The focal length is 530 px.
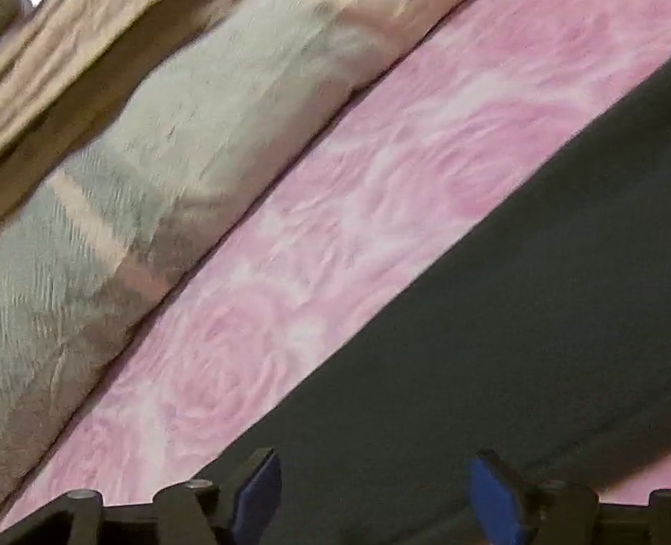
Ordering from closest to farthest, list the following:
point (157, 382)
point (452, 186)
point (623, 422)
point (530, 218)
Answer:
point (623, 422), point (530, 218), point (452, 186), point (157, 382)

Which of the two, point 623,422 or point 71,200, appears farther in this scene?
point 71,200

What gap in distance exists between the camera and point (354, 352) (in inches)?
9.33

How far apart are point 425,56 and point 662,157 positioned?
0.226 meters

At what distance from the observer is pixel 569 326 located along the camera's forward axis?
6.95 inches

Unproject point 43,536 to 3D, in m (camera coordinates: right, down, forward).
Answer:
(-0.055, 0.046, 0.079)

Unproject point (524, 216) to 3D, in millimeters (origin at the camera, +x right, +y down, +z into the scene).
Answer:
(81, -25, 220)

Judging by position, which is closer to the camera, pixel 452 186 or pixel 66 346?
pixel 452 186

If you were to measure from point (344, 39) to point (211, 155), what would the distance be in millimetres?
124

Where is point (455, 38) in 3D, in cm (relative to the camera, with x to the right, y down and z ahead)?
(8.4, -17.6, 36.3)

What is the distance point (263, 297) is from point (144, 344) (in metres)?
0.133

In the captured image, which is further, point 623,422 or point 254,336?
point 254,336

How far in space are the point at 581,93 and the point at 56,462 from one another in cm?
47.2

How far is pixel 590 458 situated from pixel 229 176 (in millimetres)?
307

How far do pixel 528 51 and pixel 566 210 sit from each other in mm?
143

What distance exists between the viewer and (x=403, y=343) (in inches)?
8.75

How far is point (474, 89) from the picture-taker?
0.313 meters

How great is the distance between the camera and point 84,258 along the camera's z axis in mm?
388

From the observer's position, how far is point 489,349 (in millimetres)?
193

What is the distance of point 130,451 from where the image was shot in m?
0.330

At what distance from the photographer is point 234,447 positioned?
0.255m

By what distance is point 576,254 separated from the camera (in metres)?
0.192

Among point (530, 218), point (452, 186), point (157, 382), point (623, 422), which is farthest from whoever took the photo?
point (157, 382)
